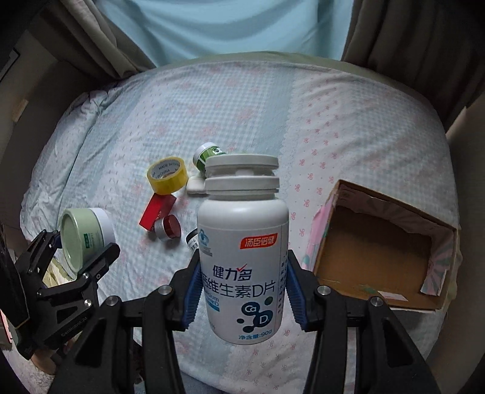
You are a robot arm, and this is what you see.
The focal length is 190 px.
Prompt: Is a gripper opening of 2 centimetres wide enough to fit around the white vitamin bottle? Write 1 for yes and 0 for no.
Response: 0

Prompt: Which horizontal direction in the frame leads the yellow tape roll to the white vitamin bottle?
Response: Right.

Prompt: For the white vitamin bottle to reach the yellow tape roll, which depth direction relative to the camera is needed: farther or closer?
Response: Farther.

